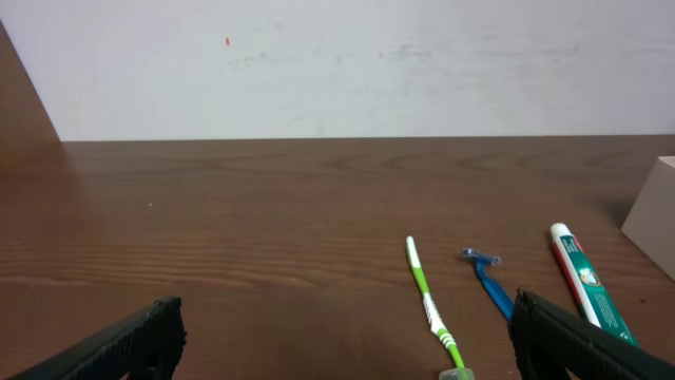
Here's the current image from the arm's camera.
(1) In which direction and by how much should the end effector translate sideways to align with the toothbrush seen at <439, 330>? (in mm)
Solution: Right by 78 mm.
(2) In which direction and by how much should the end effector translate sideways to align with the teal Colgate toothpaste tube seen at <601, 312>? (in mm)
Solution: Right by 209 mm.
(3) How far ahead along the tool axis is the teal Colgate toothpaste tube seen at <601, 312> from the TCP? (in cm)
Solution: Roughly 12.9 cm.
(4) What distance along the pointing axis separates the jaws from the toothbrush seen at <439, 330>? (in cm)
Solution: Roughly 12.1 cm.
